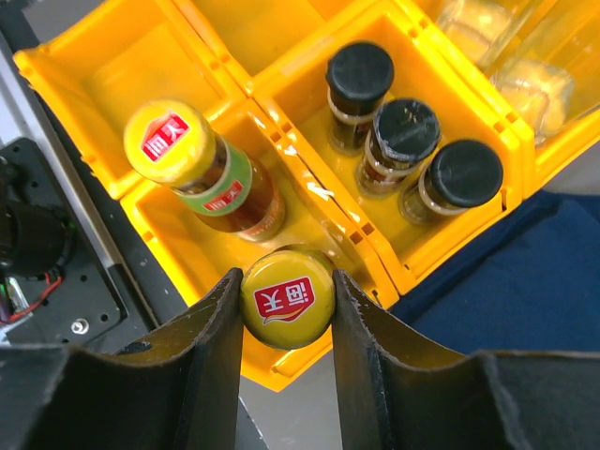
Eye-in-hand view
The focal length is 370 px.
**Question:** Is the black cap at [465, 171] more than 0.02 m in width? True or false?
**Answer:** True.

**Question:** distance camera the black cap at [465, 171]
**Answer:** About 0.210 m.

